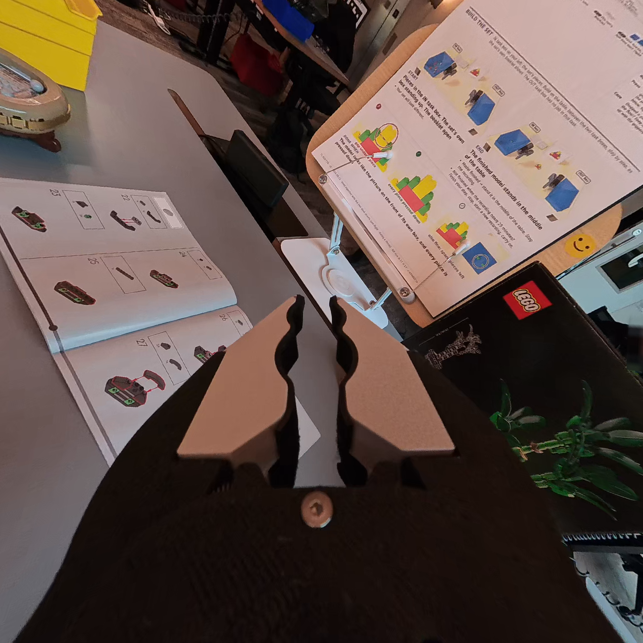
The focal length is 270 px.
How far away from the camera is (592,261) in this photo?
10.043 feet

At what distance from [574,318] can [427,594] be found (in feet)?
0.80

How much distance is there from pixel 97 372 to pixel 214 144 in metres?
0.47

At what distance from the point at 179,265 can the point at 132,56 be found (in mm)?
499

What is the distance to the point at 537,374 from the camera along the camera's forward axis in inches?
8.61

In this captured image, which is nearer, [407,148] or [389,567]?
[389,567]

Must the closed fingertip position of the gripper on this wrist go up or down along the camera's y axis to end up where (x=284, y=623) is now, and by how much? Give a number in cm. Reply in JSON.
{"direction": "down", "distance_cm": 5.6}

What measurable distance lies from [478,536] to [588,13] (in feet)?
1.66

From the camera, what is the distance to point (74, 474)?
188 mm

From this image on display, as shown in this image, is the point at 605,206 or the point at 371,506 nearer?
the point at 371,506

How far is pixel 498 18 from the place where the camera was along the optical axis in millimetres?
301

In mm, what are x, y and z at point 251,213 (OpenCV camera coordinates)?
(-122, -187, 468)

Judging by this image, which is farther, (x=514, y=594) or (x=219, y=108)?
(x=219, y=108)

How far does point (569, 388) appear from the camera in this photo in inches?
8.07

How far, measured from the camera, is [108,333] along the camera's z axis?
0.24 m

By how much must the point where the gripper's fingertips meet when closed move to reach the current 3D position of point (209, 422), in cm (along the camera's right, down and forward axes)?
(-2.8, 4.0, -8.2)

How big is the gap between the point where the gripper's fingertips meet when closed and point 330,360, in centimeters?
25.3

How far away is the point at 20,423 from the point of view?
0.18 metres

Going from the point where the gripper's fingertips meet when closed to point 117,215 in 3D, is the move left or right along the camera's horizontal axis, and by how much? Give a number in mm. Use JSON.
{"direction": "left", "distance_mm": 235}

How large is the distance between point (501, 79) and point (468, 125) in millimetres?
52

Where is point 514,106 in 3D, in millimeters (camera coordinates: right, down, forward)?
(212, -236, 296)

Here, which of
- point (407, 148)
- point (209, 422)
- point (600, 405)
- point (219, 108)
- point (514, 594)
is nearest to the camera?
point (514, 594)

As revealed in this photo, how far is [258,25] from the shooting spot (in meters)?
1.75

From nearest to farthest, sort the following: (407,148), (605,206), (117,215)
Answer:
(605,206) → (117,215) → (407,148)

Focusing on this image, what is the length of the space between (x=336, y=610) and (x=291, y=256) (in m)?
0.46

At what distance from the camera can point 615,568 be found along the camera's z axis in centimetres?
229.6

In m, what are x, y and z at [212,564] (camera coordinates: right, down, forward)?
(-0.018, 0.039, 0.044)
